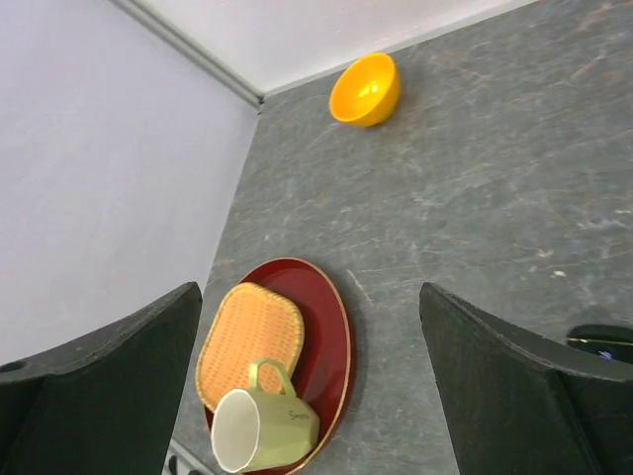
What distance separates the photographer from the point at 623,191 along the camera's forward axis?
0.351 m

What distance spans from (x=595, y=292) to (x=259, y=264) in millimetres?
446

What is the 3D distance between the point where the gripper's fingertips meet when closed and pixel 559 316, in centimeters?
30.9

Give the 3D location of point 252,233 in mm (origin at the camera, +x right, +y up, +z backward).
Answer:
(-115, 10, -719)

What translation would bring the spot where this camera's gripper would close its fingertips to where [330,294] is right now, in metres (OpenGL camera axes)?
(0.024, -0.057, -0.388)

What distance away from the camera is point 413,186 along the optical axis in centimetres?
51.0

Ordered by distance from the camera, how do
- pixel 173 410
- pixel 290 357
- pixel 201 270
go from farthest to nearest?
pixel 201 270
pixel 290 357
pixel 173 410

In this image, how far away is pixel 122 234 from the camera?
0.723 m

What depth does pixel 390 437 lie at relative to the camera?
41.8 centimetres

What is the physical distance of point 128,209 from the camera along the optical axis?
72.9 centimetres

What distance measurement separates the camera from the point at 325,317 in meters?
0.532

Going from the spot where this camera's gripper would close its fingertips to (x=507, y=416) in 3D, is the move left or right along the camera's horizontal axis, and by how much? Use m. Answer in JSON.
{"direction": "right", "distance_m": 0.044}

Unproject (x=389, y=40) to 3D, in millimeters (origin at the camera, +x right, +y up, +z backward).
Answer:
(125, 331, -642)

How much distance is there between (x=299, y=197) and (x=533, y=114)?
14.36 inches

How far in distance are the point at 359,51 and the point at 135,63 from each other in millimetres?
423

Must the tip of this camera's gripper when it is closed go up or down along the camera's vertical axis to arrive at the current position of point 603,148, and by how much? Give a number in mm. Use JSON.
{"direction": "up", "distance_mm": 108}

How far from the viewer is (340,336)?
504mm

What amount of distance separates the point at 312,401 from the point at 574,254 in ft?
1.129

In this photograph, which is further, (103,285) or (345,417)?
(103,285)

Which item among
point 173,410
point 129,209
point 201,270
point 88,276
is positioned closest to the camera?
point 173,410

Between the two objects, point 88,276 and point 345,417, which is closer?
point 345,417

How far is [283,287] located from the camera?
0.610m

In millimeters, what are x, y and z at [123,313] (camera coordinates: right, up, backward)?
(-363, -142, -728)

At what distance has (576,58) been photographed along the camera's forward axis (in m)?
0.422

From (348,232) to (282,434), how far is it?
0.913 feet

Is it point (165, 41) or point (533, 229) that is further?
point (165, 41)
